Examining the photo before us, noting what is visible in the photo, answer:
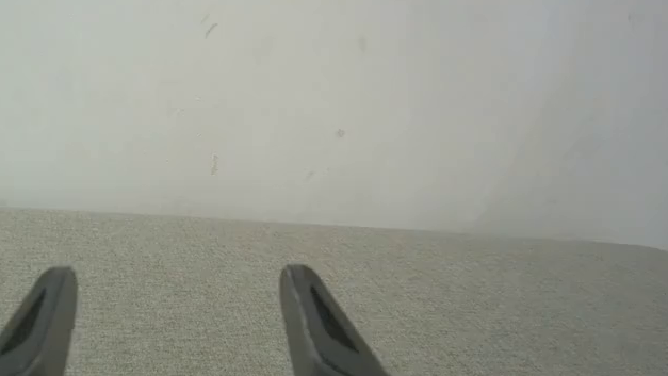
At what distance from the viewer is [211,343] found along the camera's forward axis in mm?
246

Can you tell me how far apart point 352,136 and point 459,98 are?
11.6 centimetres

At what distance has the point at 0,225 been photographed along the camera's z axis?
29.5 cm

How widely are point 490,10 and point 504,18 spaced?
0.02m

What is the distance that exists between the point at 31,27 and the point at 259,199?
27.9cm

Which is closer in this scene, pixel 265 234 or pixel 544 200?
pixel 265 234

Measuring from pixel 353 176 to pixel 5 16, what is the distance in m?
0.37

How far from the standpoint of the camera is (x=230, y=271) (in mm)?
307

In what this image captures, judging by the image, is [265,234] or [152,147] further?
[152,147]

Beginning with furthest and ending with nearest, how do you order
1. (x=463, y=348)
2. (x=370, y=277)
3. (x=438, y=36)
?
(x=438, y=36)
(x=370, y=277)
(x=463, y=348)

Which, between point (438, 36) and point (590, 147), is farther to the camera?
point (590, 147)

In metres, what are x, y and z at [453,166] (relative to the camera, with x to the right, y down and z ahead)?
(0.126, -0.023, 0.631)

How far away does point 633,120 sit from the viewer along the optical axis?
691 mm

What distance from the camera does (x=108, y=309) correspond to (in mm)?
247

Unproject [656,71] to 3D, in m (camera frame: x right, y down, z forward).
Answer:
(0.343, -0.126, 0.666)

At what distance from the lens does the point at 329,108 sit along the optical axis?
53.5 centimetres

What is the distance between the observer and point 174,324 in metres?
0.25

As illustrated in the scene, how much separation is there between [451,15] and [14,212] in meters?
0.42

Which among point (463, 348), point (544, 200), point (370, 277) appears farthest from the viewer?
point (544, 200)

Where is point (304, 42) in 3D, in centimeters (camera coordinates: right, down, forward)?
(-2.8, -13.3, 49.0)

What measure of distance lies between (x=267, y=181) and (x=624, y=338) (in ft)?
1.06

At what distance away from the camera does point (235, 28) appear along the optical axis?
459 mm

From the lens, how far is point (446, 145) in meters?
0.61
